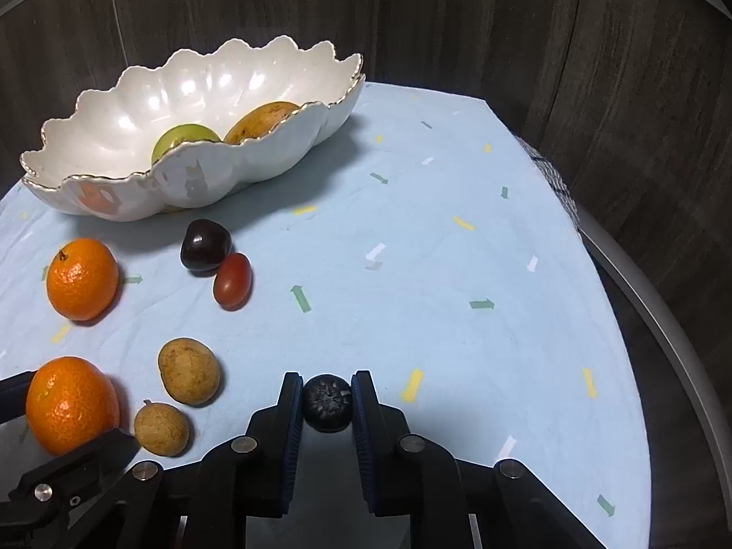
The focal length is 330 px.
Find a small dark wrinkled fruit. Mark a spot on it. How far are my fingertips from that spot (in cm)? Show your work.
Where the fingertips would meet: at (329, 385), depth ≈ 12.9 cm
Small dark wrinkled fruit: at (328, 400), depth ≈ 10.8 cm
Forward = object depth − fingertip depth = 10.8 − 12.9 = -2.1 cm
Right of the fingertips ≈ -0.1 cm
Down from the fingertips ≈ 0.0 cm
Distance = √(forward² + right² + down²) = √((-2.1)² + (-0.1)² + 0.0²) = 2.1 cm
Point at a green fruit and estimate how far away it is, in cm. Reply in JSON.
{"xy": [182, 133], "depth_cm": 16.7}
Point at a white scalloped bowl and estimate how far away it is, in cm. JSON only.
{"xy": [91, 164], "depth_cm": 22.2}
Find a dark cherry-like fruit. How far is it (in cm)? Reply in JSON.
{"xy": [206, 244], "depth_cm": 15.6}
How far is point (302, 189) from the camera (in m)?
0.207
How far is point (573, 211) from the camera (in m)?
0.206
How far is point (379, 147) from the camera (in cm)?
24.0
